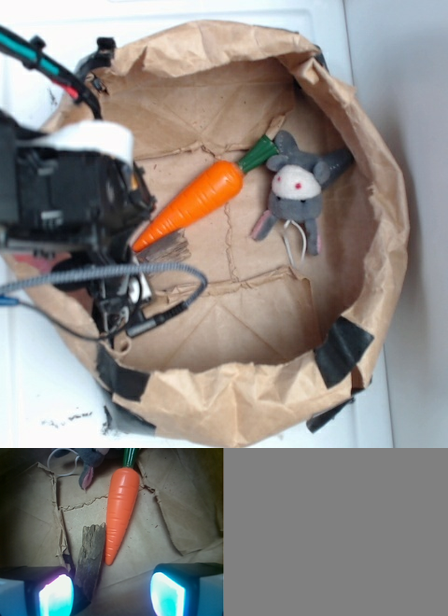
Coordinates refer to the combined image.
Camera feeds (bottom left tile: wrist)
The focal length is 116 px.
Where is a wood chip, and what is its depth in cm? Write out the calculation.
Pixel: (91, 558)
Opposite edges: (84, 593), (96, 524)
Size in the image = sqrt((96 - 84)^2 + (593 - 524)^2) = 70 px
True size: about 6.6 cm
Distance = focal length * true size / size in the image = 116 * 6.6 / 70 = 10.9 cm
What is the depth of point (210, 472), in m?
0.109
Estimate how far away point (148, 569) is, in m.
0.112
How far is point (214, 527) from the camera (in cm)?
11.0
